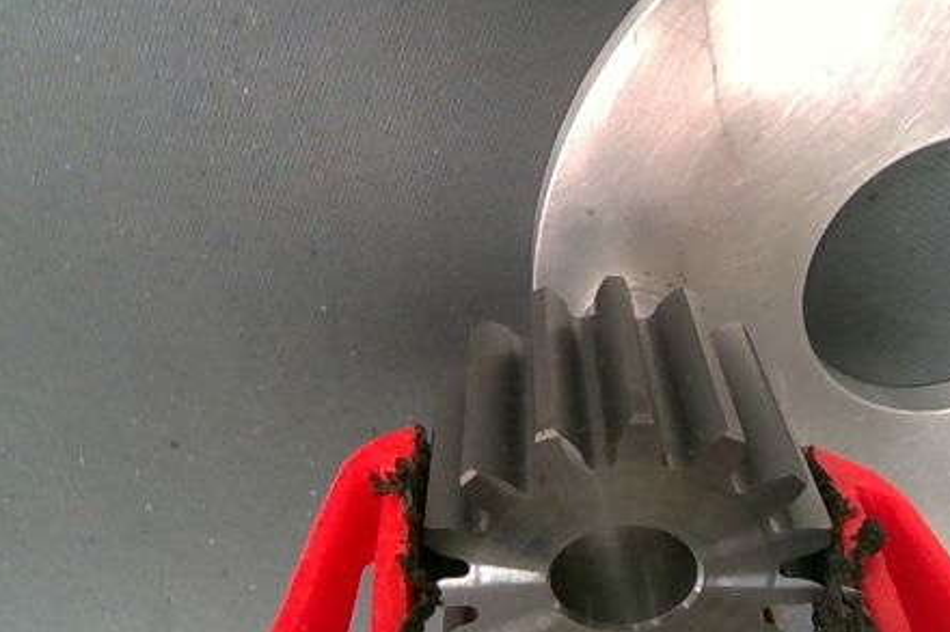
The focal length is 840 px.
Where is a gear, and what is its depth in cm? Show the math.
Pixel: (625, 497)
Edge pixels: (426, 530), (798, 452)
Size in pixels = √((798 − 426)² + (530 − 452)²) = 380 px
Real size ≈ 3.6 cm
Depth = focal length × real size / size in pixels = 840 × 3.6 / 380 = 8.0 cm
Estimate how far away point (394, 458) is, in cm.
8.6
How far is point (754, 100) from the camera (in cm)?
12.3
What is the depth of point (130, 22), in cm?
11.9
